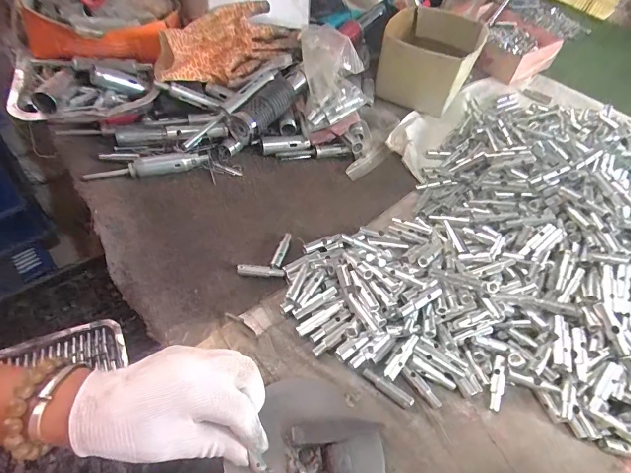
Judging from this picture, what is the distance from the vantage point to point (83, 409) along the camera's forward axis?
0.26m

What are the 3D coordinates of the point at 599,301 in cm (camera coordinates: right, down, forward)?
(28.4, 6.6, 39.4)

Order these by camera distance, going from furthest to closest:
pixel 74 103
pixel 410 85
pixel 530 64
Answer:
pixel 530 64 → pixel 410 85 → pixel 74 103

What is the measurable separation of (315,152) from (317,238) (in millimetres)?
158

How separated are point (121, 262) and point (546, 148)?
0.54 meters

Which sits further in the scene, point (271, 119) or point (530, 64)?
point (530, 64)

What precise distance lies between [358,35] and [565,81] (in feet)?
1.53

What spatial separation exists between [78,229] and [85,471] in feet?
2.66

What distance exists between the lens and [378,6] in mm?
691

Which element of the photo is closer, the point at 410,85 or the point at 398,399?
the point at 398,399

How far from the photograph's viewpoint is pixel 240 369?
0.976ft

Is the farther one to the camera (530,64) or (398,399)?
(530,64)

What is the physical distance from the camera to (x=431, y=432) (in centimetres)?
34.1

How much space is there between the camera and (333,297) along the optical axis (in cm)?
40.7

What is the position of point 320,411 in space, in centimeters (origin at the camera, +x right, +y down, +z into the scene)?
(0.4, 15.5, 33.6)

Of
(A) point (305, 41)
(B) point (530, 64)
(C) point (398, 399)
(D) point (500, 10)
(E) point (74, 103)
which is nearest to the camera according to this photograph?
(C) point (398, 399)

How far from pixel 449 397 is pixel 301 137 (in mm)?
382

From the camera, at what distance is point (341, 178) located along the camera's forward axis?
0.54 meters

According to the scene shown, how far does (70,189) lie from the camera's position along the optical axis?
1190 millimetres

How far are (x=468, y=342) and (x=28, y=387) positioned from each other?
1.256 ft

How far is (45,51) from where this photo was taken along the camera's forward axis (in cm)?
50.1

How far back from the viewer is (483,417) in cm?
36.0

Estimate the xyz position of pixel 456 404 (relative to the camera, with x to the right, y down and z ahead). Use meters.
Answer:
(0.133, 0.159, 0.365)
